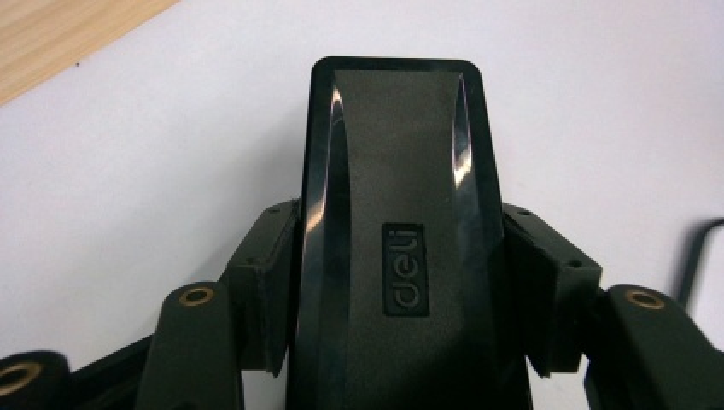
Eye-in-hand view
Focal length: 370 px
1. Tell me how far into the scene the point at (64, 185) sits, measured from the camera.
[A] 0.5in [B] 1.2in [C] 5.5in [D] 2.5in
[C]
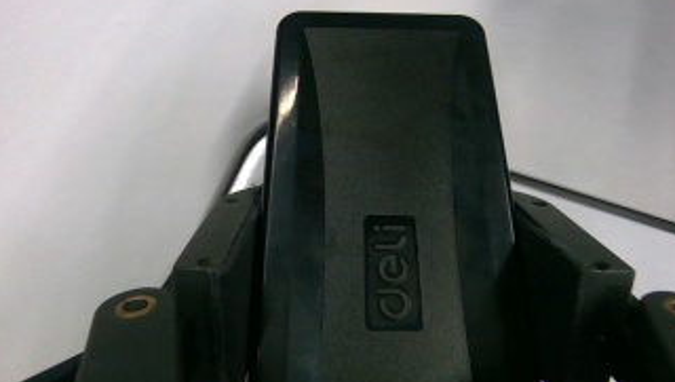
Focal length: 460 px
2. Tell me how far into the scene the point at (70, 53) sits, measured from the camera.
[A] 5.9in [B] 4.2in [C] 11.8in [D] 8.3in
[A]
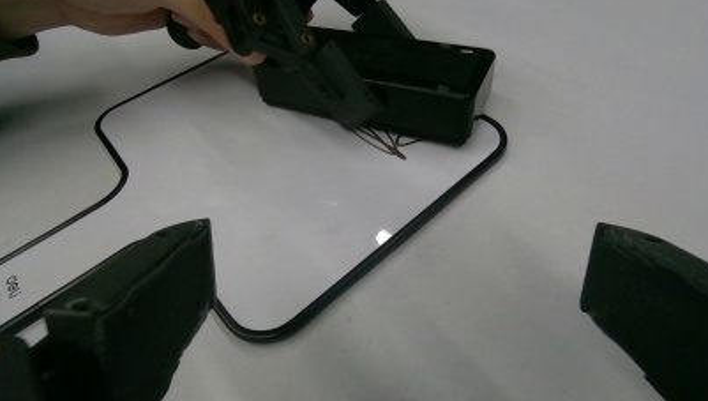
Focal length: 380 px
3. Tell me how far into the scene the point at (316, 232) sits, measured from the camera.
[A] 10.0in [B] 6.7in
[B]
